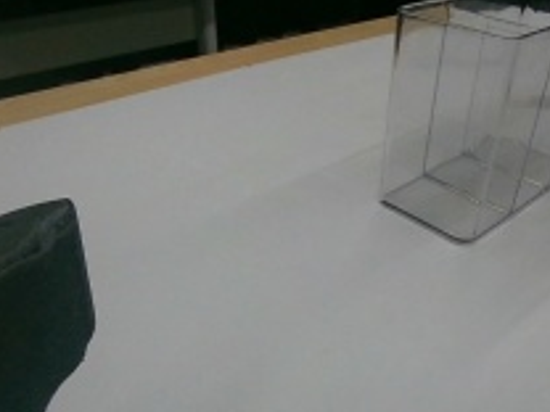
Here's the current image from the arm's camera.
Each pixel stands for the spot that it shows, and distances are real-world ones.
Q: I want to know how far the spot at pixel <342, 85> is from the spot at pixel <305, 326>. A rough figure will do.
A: about 276mm
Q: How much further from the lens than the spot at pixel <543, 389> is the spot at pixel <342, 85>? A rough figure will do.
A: about 263mm
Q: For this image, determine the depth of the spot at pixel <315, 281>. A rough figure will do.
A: about 258mm
